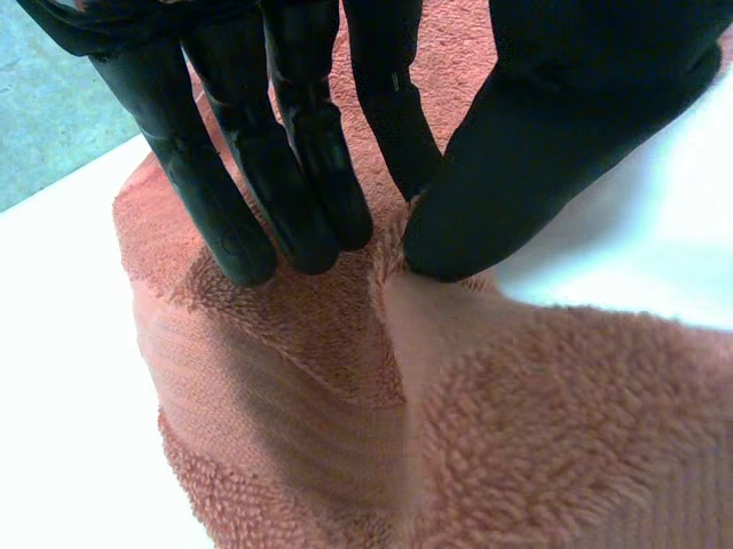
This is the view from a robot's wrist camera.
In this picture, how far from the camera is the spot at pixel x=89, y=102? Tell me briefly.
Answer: The spot at pixel x=89, y=102 has a depth from the camera of 24.9in.
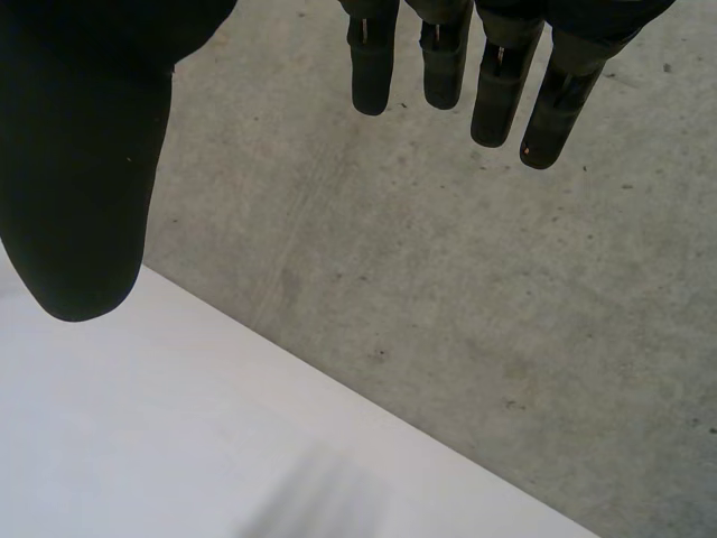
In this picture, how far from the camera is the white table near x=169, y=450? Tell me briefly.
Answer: The white table near x=169, y=450 has a depth from the camera of 16.5in.
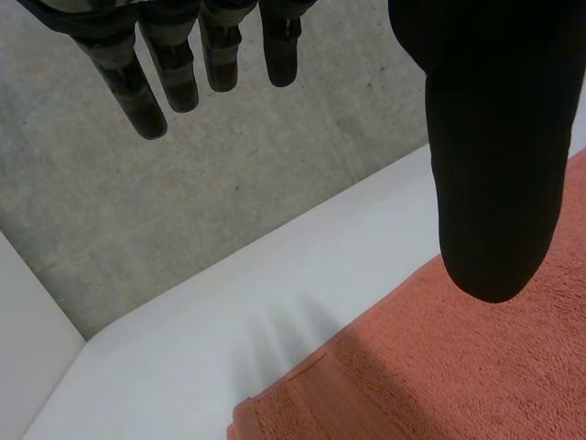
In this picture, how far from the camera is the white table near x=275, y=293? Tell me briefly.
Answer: The white table near x=275, y=293 has a depth from the camera of 16.2in.
